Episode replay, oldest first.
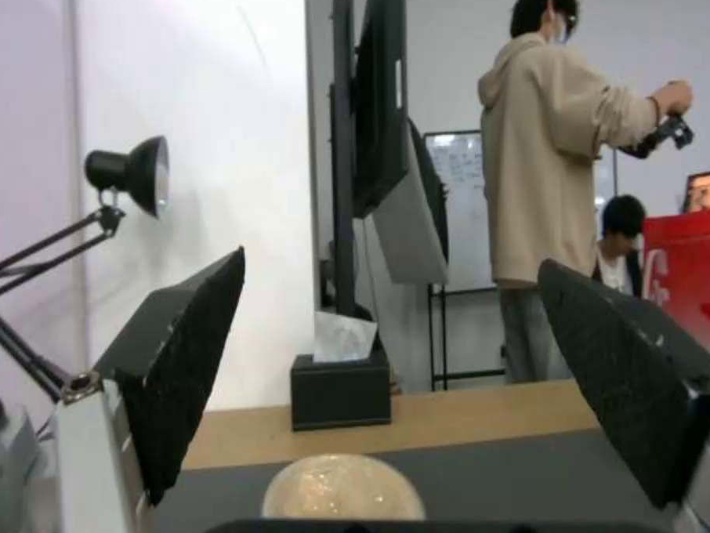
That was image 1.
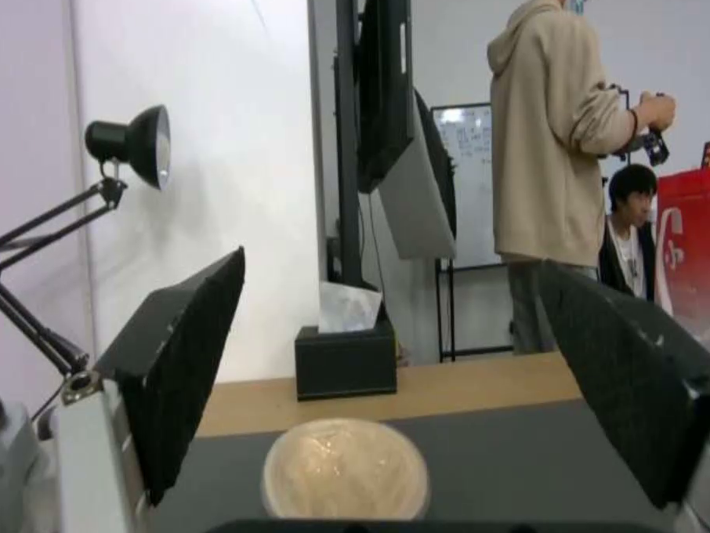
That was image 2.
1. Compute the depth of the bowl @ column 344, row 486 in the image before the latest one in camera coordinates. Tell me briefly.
Estimated at 44.5 cm.
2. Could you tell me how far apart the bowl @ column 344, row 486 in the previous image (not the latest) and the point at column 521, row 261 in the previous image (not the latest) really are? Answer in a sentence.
My estimate is 109.8 cm.
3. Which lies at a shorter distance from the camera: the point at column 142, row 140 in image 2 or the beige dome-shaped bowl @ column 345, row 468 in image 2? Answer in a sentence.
The beige dome-shaped bowl @ column 345, row 468 in image 2 is nearer.
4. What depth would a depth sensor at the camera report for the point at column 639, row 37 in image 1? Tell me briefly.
About 318.7 cm.
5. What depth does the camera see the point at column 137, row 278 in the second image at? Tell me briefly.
89.7 cm from the camera.
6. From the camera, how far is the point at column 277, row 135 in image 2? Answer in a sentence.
It's about 89.9 cm away.
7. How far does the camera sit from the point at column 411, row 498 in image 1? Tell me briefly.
Approximately 37.7 cm.
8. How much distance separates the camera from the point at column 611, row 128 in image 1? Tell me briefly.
About 117.7 cm.
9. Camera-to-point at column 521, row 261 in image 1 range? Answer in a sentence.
Its depth is about 133.8 cm.
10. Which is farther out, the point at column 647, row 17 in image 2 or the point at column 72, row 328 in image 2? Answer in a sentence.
The point at column 647, row 17 in image 2 sits farther back.
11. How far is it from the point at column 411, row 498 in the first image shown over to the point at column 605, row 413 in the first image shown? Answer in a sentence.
I get 30.1 cm.
